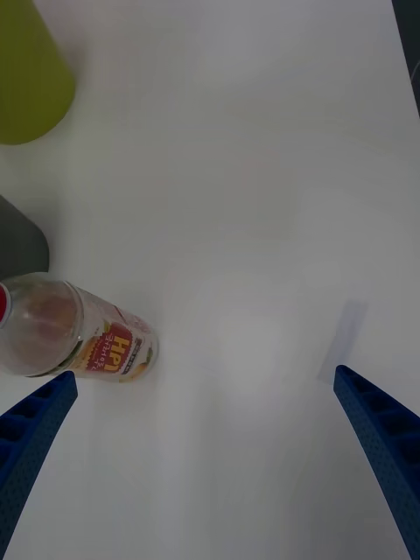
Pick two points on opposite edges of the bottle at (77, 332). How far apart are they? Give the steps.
True size ~ 6.3 cm
Endpoints: (75, 376), (80, 289)
Size in the image = sqrt((80 - 75)**2 + (376 - 289)**2) = 87 px
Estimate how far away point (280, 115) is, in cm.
39.6
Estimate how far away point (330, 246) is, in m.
0.341
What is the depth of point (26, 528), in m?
0.331
